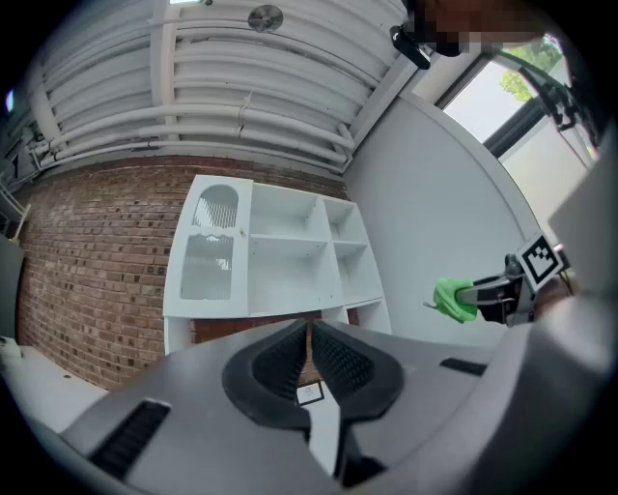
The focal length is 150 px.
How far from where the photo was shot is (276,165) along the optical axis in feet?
4.387

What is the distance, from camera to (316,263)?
855 mm

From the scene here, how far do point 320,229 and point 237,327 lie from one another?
715 mm

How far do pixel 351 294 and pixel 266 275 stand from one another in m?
0.587

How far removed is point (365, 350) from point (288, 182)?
4.642ft

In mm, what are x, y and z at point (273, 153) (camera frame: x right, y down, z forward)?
(-312, -858, 1176)

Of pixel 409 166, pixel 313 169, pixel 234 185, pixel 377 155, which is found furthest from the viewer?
pixel 313 169

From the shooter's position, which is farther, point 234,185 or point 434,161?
point 434,161

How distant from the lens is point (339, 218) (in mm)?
1122

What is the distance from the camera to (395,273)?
3.378 feet

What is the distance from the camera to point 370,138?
127.0cm

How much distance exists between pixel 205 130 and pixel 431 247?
1864 millimetres

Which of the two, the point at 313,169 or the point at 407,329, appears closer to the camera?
the point at 407,329

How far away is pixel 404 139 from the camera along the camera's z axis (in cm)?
93.8

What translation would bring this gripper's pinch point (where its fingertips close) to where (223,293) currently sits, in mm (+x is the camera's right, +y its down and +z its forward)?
(-305, 109, 349)

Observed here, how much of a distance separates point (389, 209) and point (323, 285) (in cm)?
86.8

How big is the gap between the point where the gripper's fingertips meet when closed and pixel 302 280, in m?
0.774

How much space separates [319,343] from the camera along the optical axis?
9.7 centimetres

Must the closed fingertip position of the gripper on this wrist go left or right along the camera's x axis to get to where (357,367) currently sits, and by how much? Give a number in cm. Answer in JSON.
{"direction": "right", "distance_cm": 1.7}

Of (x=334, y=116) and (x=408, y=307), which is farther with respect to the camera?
(x=334, y=116)

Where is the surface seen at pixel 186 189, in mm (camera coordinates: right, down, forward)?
(-904, -429, 863)

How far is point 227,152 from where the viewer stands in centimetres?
111.7

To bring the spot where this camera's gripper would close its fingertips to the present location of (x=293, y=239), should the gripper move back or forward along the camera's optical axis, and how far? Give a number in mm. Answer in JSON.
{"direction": "forward", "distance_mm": 566}

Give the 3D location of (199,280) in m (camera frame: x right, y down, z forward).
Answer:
(-0.386, 0.119, 0.443)

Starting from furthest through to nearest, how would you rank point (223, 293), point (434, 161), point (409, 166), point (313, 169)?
point (313, 169), point (409, 166), point (434, 161), point (223, 293)

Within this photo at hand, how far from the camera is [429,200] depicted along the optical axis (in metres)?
0.810

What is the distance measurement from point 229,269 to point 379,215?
1.218m
